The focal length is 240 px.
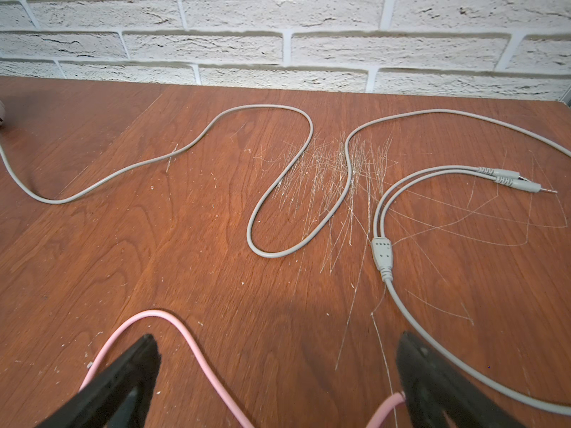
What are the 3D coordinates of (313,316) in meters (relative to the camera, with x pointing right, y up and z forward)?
(0.020, -0.069, 0.177)

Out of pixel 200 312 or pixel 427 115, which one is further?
pixel 427 115

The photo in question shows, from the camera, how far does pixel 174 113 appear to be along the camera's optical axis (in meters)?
0.36

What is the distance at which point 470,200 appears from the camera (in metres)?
0.24

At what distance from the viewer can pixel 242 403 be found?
147mm

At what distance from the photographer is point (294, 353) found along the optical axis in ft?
0.53

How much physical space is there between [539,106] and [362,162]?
0.27 metres

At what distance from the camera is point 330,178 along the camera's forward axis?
0.858 ft

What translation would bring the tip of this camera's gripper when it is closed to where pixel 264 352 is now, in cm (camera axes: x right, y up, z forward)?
(-0.9, -3.9, 6.8)

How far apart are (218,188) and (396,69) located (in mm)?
333

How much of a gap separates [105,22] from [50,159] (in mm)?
277

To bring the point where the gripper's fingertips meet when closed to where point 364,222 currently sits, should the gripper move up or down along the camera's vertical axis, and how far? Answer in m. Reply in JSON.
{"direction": "up", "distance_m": 0.042}

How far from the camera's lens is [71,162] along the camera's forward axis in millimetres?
293

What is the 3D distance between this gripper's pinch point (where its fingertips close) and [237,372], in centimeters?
8.2

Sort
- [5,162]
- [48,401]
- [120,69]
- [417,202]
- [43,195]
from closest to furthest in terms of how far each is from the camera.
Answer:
[48,401] → [417,202] → [43,195] → [5,162] → [120,69]

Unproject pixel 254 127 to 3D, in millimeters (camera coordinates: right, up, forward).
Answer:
(-44, 111, 326)

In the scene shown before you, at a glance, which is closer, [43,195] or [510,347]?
[510,347]

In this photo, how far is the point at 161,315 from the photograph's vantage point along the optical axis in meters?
0.17

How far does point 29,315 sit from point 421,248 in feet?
1.04

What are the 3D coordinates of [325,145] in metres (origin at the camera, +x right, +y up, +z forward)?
(0.048, 0.079, 0.297)

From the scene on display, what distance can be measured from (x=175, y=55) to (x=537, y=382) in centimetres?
57.7

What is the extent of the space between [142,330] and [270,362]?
96 millimetres

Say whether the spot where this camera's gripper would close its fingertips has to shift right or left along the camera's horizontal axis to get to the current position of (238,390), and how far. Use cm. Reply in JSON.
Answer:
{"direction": "left", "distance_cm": 2.5}

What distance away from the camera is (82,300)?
18.7 centimetres

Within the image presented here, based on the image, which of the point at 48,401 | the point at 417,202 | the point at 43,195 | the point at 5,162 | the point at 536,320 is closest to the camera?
the point at 48,401

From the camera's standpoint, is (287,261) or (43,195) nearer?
(287,261)

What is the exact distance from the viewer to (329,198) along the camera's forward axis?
24.5 centimetres
